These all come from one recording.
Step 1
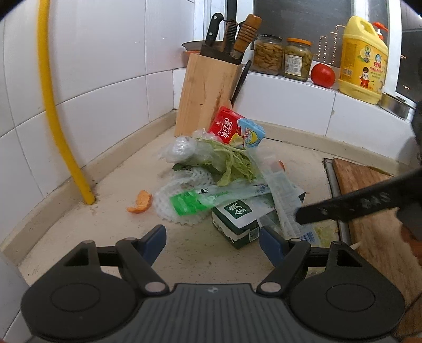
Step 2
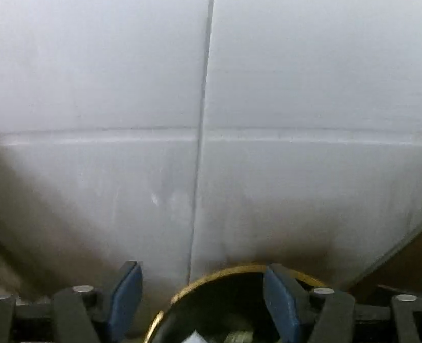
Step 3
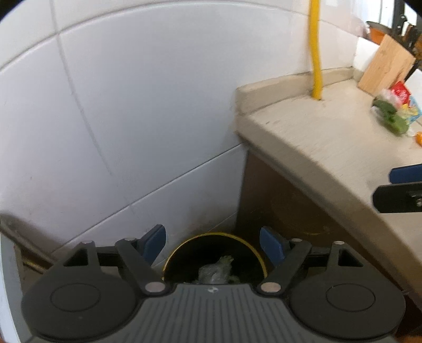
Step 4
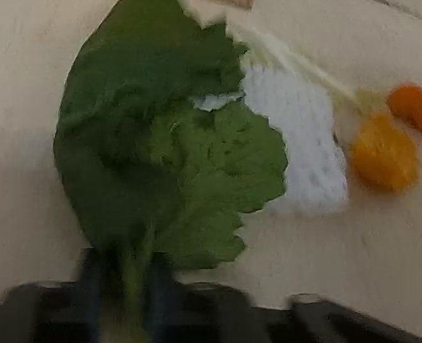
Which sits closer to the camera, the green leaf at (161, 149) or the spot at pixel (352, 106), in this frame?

Between the spot at pixel (352, 106) and the green leaf at (161, 149), the nearer to the camera turns out to be the green leaf at (161, 149).

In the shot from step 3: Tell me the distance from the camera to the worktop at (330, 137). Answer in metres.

The worktop at (330, 137) appears at a camera distance of 0.248 metres.

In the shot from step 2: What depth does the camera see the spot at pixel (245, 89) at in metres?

Relative to the camera, the spot at pixel (245, 89) sits at a depth of 0.189 metres.

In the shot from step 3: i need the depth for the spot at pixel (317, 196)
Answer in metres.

Relative to the camera, the spot at pixel (317, 196) sits at a depth of 0.259 metres.

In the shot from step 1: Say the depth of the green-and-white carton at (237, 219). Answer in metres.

Measured from the camera, the green-and-white carton at (237, 219) is 0.220 metres away.

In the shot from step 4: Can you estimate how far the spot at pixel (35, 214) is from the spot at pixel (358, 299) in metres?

The 3D distance between the spot at pixel (358, 299) and the spot at pixel (35, 214) comes to 0.133 metres.

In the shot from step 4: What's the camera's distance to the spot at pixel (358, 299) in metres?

The scene depth at the spot at pixel (358, 299) is 0.183 metres.

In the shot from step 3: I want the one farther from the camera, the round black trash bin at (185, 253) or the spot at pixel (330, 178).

Given the round black trash bin at (185, 253) and the spot at pixel (330, 178), the farther one from the lens is the round black trash bin at (185, 253).

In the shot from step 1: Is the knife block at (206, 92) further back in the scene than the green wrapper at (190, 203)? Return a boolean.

true

